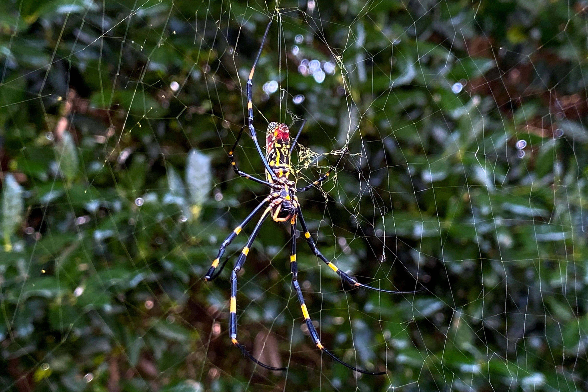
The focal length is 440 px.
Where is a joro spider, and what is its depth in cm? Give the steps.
Location: (277, 212)
Endpoints: (269, 23), (283, 368)
Size in the image = sqrt((283 - 269)**2 + (368 - 23)**2) = 345 px
Actual size ~ 8.0 cm
Distance from the camera = focal length * actual size / size in the image = 440 * 8.0 / 345 = 10.2 cm
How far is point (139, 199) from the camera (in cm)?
10.5
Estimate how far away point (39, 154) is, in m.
0.101
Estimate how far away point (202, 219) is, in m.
0.109
